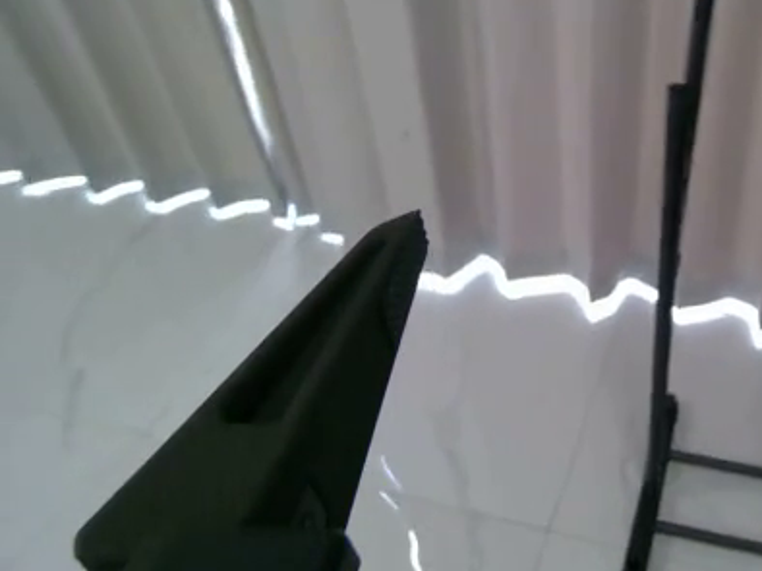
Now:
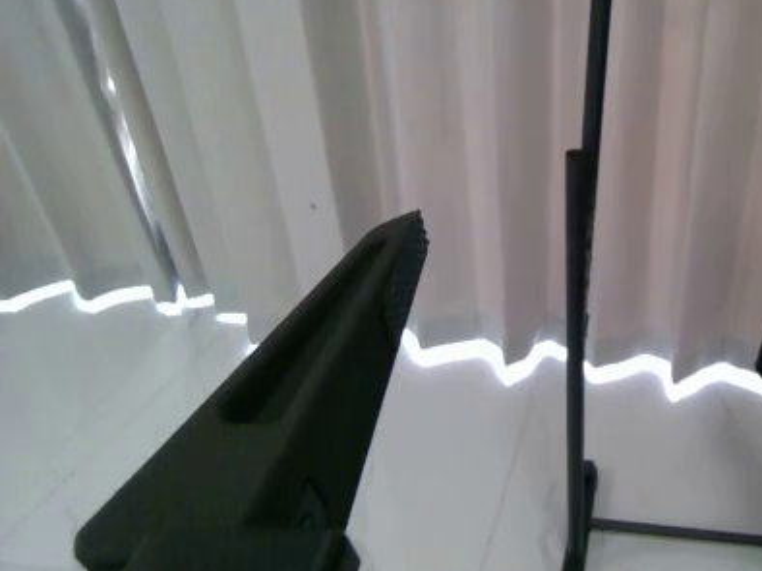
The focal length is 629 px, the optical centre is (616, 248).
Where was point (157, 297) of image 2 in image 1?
[273, 211]
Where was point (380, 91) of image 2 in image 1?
[477, 19]
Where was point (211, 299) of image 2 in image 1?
[316, 218]
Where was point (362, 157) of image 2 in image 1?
[459, 86]
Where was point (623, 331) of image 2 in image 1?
[710, 274]
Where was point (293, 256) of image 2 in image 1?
[385, 182]
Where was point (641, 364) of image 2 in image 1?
[726, 308]
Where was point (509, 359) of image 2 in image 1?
[595, 295]
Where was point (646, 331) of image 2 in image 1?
[734, 276]
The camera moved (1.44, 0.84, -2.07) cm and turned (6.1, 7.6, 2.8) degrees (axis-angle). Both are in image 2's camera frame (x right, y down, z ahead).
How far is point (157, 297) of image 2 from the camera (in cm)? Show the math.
In image 1: (273, 211)
Lens distortion: too large to triangulate
Depth by eye ~ 145.5 cm
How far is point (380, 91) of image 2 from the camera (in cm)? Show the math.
In image 1: (477, 19)
Lens distortion: small
Corrected for the turn = (477, 19) rotated by (-6.1, -7.6, -2.8) degrees = (383, 94)
Parallax in x = 383 - 380 = 3 px, too small to triangulate
Depth by eye ~ 114.9 cm
